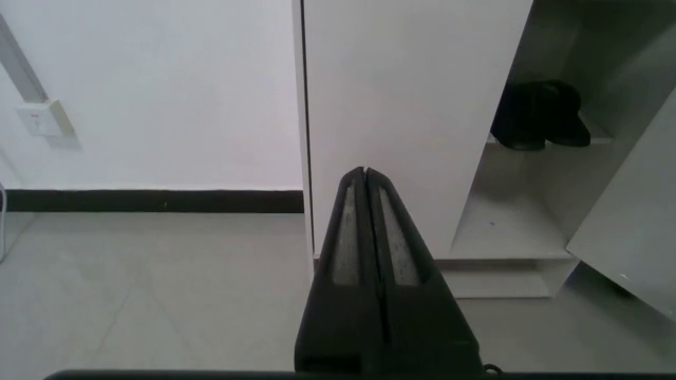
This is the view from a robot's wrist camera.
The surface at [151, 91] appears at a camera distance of 0.718 meters.
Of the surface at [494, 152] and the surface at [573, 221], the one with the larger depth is the surface at [494, 152].
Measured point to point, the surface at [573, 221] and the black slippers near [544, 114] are 0.221 meters apart.
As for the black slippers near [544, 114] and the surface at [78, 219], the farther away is the surface at [78, 219].
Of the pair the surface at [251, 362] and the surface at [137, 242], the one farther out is the surface at [137, 242].
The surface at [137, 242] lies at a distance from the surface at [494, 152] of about 0.893 meters.
